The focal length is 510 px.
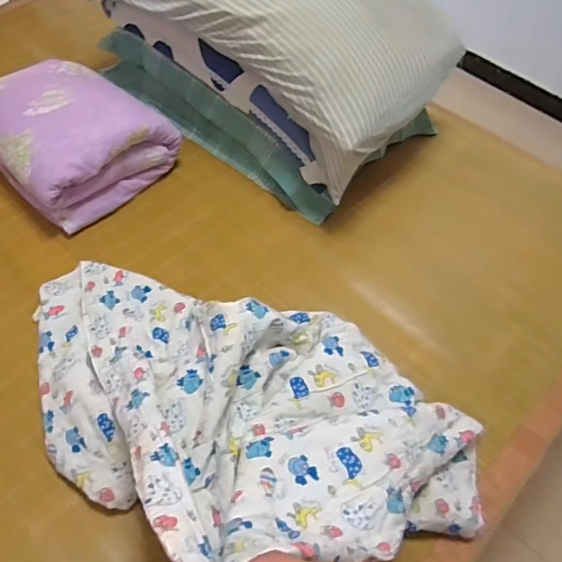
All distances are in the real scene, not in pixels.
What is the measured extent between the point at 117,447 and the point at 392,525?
1.243ft

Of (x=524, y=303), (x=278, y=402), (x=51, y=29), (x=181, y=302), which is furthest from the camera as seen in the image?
(x=51, y=29)

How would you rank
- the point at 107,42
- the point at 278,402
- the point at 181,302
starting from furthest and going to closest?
the point at 107,42 → the point at 181,302 → the point at 278,402

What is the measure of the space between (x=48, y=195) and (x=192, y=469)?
536 mm

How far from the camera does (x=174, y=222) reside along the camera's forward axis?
40.25 inches

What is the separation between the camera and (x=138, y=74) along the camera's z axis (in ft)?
3.91

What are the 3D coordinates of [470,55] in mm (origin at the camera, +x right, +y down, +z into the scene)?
(859, -1029, 2332)

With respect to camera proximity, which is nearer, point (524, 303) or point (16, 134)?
point (16, 134)

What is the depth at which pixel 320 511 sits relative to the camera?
621mm

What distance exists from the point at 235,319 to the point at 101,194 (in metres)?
0.45

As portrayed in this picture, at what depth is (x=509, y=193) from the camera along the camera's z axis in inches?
46.10

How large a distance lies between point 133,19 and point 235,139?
0.35 m

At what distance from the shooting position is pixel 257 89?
97.7cm

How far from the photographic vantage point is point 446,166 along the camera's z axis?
1194 millimetres

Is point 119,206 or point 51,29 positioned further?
point 51,29

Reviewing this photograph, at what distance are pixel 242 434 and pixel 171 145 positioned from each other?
2.042 feet

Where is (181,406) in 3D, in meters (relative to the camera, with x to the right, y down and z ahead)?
(-0.146, 0.181, 0.743)

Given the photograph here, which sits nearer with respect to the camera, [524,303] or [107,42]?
[524,303]

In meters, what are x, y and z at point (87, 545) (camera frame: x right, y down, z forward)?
(-0.267, 0.360, 0.703)

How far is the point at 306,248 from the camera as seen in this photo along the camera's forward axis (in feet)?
3.42

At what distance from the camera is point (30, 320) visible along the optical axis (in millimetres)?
877

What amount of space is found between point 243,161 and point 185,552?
0.84 meters

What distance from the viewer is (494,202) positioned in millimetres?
1150
